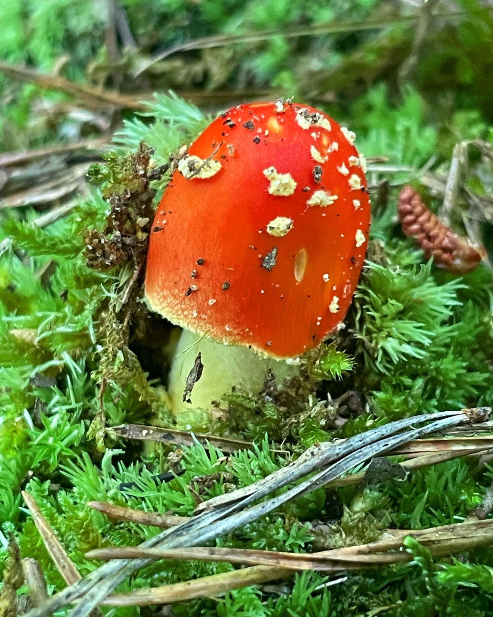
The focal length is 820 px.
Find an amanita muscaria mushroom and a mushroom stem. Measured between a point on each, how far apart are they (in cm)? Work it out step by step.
Amanita muscaria mushroom: pixel (256, 243), depth ≈ 11.4 cm
Mushroom stem: pixel (217, 374), depth ≈ 12.6 cm
Difference across the image ≈ 2.0 cm
Depth difference = 12.6 - 11.4 = 1.2 cm
Total distance = √(difference across the image² + depth difference²) = √(2.0² + 1.2²) = 2.3 cm
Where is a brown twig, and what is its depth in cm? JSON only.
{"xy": [138, 515], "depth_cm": 10.4}
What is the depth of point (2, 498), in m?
0.121
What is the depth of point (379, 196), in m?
0.144
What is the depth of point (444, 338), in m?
0.130
